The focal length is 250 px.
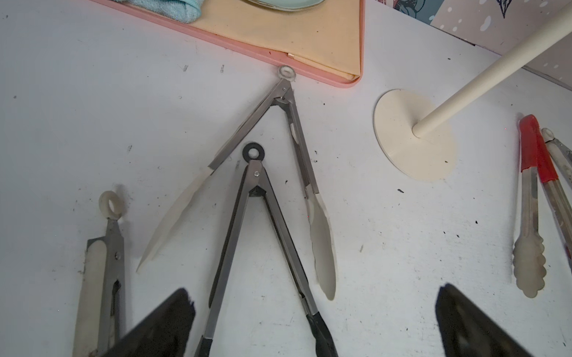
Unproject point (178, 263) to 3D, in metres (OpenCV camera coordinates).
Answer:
(-0.090, 0.067, 0.230)

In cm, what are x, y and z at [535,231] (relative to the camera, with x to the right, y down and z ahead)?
(33.0, 6.6, 30.1)

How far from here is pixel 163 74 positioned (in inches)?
11.05

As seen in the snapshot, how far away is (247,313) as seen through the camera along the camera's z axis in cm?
23.0

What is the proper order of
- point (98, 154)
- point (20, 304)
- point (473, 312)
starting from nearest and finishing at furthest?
point (473, 312)
point (20, 304)
point (98, 154)

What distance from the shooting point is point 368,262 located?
0.27 meters

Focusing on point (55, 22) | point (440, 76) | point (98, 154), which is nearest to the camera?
point (98, 154)

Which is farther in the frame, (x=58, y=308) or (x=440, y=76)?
(x=440, y=76)

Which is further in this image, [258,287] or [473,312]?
[258,287]

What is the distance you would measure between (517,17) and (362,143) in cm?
48.5

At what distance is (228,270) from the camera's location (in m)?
0.22

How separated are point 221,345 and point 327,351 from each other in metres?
0.09

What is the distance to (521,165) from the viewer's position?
0.37 m

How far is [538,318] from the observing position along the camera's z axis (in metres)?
0.30

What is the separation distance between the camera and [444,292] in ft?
0.29

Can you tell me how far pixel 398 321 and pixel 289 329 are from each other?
11.6 centimetres

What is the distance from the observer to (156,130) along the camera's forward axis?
261 millimetres

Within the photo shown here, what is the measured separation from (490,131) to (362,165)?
0.27 metres

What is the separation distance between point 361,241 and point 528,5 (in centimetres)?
58.0

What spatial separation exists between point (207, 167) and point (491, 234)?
1.221 feet

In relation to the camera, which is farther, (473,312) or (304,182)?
(304,182)

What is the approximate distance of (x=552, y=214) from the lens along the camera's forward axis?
1.183 feet

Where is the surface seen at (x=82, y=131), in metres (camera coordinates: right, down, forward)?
(-0.184, -0.042, 0.245)
